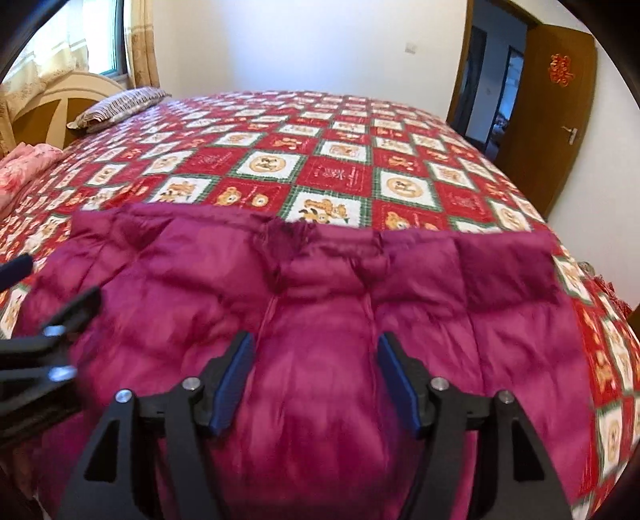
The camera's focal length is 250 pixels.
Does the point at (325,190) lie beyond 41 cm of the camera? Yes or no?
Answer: No
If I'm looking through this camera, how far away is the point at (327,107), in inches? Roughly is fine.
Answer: It's about 27 in away.
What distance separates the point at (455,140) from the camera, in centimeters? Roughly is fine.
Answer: Roughly 56 cm from the viewpoint.
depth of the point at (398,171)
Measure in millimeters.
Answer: Approximately 340 mm.
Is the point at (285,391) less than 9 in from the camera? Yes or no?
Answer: Yes
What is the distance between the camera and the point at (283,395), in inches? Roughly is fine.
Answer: 4 in, roughly.
